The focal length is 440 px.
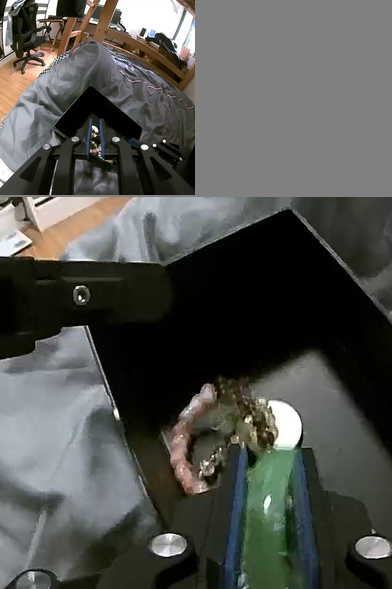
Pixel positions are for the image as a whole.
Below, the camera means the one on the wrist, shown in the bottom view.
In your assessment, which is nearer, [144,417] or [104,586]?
[104,586]

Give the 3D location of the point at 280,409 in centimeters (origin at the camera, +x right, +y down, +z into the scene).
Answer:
(4.3, 0.8, 22.2)

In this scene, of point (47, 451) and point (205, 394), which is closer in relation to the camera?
point (47, 451)

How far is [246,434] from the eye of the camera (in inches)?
8.47

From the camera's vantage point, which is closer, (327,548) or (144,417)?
(327,548)

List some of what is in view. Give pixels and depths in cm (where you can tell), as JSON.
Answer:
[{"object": "green bangle", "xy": [273, 524]}, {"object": "brownish bead strand", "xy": [244, 409]}, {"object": "pale disc", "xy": [283, 432], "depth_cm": 21.5}, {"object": "pink bead bracelet", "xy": [188, 437]}]

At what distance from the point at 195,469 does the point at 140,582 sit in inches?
5.73

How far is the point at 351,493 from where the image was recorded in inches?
7.72

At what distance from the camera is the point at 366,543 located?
78mm

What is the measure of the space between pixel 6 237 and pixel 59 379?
1.950 metres

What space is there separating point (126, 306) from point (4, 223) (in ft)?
6.795

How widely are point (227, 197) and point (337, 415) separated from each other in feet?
0.440

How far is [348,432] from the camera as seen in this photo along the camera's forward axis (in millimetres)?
211

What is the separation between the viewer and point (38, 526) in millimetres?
195

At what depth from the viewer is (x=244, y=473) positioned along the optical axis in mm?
107

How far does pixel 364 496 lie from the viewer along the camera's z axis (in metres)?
0.193

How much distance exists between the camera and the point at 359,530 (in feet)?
0.281

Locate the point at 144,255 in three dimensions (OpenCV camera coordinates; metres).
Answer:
(-0.033, -0.082, 0.257)
